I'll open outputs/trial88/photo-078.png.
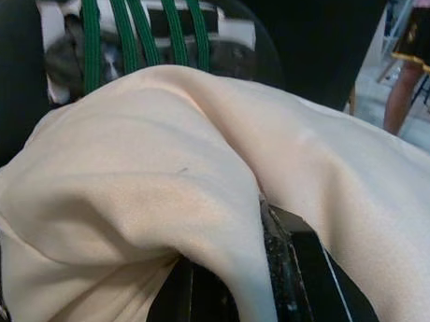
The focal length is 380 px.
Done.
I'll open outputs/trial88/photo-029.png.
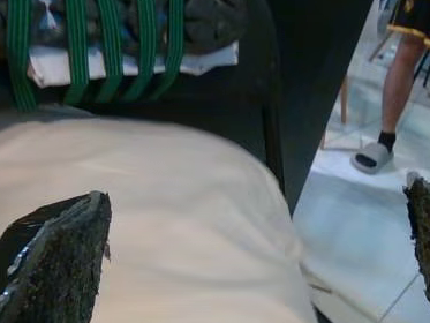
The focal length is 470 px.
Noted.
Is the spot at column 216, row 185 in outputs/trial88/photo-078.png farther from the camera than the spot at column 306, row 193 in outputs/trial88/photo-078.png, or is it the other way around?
I think the spot at column 306, row 193 in outputs/trial88/photo-078.png.
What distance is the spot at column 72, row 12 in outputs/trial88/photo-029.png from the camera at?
Approximately 34.5 cm.
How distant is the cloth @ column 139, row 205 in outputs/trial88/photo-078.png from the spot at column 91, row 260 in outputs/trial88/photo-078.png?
~2.8 cm
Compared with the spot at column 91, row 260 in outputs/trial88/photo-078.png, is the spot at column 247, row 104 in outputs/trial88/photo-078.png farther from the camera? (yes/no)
Yes.
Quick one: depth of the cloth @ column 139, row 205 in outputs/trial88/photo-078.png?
Maybe 7.2 cm.
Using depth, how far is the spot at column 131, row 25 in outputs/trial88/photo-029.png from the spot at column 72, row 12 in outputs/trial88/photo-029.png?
That's roughly 5.4 cm.
